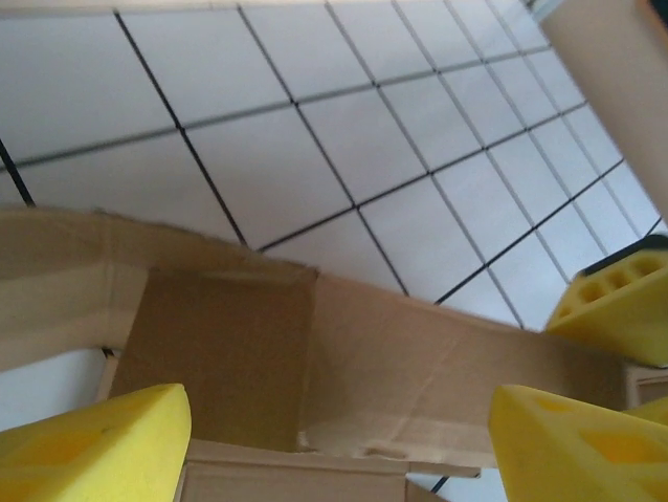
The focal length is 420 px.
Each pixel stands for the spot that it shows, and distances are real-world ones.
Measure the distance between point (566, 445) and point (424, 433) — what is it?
61 mm

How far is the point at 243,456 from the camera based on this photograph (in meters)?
0.229

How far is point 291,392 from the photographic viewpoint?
0.116 meters

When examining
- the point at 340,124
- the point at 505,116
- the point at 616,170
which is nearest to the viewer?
the point at 340,124

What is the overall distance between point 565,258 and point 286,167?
1.071ft

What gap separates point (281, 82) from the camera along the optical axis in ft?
1.123

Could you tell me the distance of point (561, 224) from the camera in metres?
0.469

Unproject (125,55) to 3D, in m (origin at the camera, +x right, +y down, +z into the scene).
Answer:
(-0.143, -0.134, 0.282)

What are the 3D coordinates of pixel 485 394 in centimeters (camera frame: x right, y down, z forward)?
(4.9, 4.7, 13.4)

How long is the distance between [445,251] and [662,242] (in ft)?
0.627

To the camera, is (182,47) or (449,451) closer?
(449,451)

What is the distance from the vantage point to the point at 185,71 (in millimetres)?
300

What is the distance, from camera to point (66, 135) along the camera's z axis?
0.246 meters

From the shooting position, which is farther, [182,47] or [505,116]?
[505,116]

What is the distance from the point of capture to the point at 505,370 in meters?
0.141

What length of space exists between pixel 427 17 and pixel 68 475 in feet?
1.789

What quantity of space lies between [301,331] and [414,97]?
0.358 meters

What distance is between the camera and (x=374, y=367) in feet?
0.398

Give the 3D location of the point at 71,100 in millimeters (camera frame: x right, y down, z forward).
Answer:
(-163, -93, 254)

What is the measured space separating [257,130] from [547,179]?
1.165 feet

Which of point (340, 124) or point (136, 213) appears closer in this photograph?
point (136, 213)

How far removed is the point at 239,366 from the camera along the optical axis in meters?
0.123

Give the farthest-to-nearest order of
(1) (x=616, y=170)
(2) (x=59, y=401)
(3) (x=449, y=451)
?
1. (1) (x=616, y=170)
2. (2) (x=59, y=401)
3. (3) (x=449, y=451)
